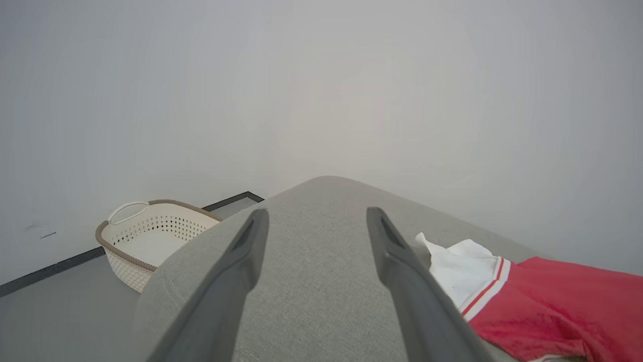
The estimated depth of the surface at (406, 91) from the camera is 680 mm.
Between the surface at (341, 321) and the surface at (202, 43), the greater distance from the camera belongs to the surface at (202, 43).
The surface at (463, 35) appears at a camera distance of 581 mm.
A string stretched from the surface at (247, 54) to the surface at (151, 180) would measure 521 mm.
From the camera's viewpoint, the closer of the surface at (569, 319) and the surface at (247, 54) is the surface at (569, 319).
